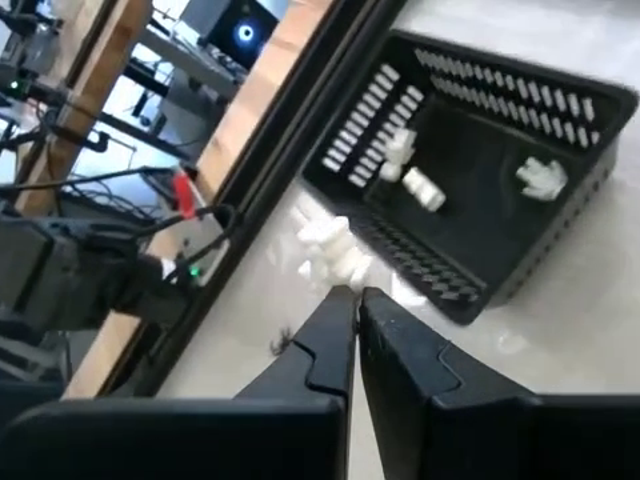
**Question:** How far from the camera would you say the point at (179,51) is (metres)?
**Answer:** 1.238

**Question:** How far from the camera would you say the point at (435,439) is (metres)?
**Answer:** 0.059

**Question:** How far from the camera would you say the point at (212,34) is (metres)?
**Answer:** 1.485

